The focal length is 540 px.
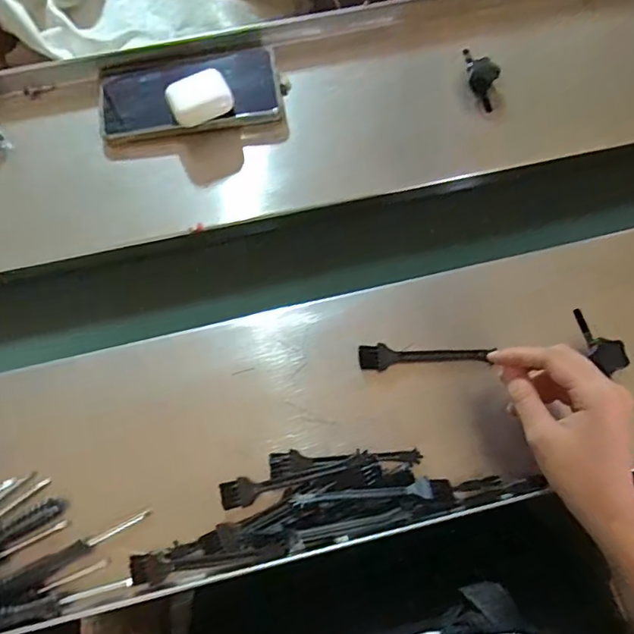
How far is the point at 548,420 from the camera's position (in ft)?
1.102

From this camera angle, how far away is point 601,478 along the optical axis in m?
0.324

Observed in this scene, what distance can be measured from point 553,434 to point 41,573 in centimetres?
34.8

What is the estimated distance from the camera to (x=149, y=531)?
38.0 centimetres

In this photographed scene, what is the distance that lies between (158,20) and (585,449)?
953 millimetres

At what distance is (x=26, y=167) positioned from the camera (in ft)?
1.594

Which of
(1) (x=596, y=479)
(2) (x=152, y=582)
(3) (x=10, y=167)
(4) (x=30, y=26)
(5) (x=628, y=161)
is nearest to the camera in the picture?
(1) (x=596, y=479)

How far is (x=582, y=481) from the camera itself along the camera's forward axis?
1.070 feet

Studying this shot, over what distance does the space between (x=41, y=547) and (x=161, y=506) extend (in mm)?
82

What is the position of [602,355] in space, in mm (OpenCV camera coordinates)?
(217, 29, 410)

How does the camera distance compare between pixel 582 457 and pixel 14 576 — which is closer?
pixel 582 457

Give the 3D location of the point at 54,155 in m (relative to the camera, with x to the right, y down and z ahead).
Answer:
(-0.235, -0.144, 0.483)

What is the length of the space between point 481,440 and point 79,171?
0.424 m

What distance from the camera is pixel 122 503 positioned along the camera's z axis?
392mm

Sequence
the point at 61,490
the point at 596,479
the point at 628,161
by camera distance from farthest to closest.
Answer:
the point at 628,161
the point at 61,490
the point at 596,479

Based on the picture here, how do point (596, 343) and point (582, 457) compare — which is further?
point (596, 343)

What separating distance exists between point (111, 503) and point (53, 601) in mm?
68

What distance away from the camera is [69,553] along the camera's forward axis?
0.370 meters

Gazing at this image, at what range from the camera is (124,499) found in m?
0.395

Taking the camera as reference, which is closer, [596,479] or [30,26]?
[596,479]

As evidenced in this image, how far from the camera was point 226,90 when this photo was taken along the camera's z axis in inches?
18.48

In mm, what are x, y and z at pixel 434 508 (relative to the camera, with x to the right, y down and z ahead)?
(80, 129, 365)

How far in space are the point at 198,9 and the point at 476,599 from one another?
96.0 cm
